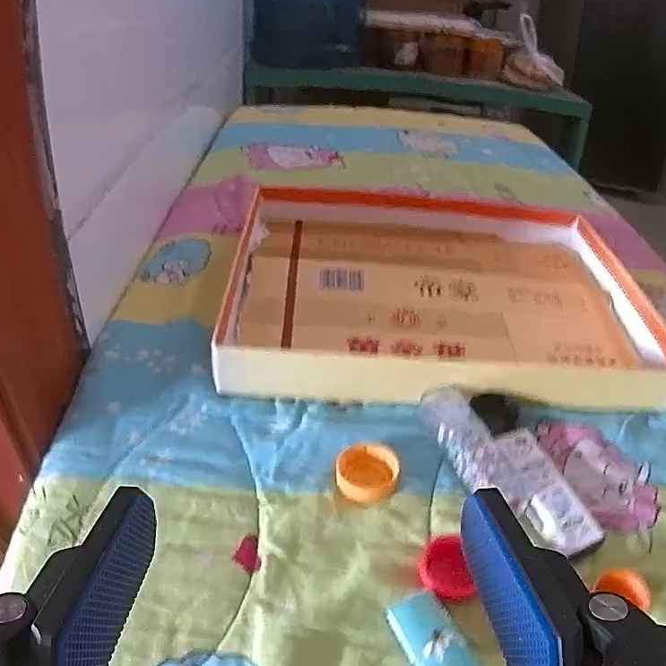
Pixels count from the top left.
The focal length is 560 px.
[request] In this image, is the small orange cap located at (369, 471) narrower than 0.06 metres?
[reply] Yes
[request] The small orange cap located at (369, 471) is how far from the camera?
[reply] 0.270 metres
